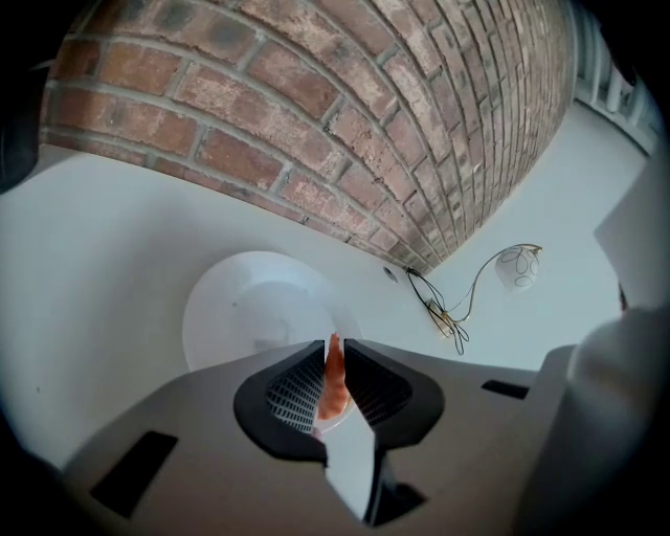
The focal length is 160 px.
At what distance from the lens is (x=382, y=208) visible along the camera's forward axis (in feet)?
1.017

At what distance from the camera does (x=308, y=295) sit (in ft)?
0.531

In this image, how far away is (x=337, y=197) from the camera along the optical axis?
0.823 ft

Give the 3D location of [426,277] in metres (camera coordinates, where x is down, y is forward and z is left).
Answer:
(0.066, 0.808, -0.513)

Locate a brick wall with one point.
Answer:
[345, 115]

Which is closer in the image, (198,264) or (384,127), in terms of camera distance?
(198,264)

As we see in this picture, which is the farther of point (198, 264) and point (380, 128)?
point (380, 128)

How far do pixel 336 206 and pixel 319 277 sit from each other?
15.0cm

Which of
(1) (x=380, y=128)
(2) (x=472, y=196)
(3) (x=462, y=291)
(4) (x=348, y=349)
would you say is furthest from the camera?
(3) (x=462, y=291)

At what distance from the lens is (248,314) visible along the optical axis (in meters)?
0.110

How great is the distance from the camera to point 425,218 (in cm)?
39.6

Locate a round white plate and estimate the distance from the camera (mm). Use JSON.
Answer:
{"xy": [251, 312], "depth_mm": 112}

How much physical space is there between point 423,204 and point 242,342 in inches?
17.01

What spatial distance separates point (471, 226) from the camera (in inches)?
23.09

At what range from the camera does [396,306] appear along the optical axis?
0.313 metres

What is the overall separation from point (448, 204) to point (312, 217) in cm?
40.4

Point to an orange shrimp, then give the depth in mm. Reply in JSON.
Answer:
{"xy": [332, 384], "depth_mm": 98}

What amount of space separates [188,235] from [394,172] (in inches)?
12.12

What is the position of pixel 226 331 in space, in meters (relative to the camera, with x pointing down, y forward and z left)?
(0.044, 0.091, 0.073)

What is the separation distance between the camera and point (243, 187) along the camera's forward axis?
18.0 centimetres
